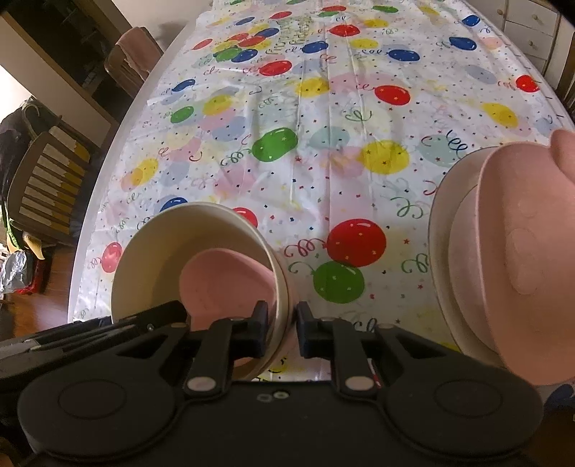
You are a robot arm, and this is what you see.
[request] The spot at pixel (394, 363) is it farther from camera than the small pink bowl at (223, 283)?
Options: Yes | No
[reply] No
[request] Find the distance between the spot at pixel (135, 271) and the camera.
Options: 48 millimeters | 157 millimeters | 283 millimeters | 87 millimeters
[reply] 157 millimeters
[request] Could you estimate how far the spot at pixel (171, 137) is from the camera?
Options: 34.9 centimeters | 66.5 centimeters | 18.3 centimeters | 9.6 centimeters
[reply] 34.9 centimeters
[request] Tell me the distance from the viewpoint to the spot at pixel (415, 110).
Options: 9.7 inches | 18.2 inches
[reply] 9.7 inches
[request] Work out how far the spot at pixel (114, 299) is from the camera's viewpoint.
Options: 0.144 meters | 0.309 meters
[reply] 0.144 meters
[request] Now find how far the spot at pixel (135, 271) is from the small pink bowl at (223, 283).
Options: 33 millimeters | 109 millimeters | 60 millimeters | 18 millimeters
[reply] 60 millimeters
